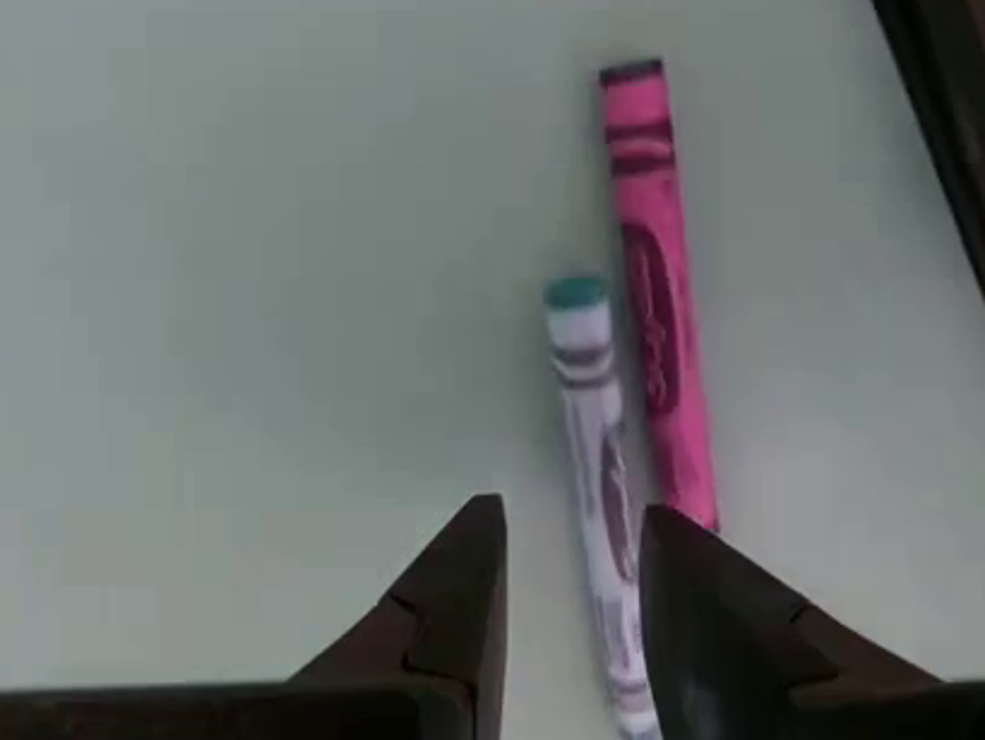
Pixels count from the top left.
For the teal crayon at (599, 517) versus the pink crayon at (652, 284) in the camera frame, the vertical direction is down.
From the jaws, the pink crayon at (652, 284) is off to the right as seen in the photo.
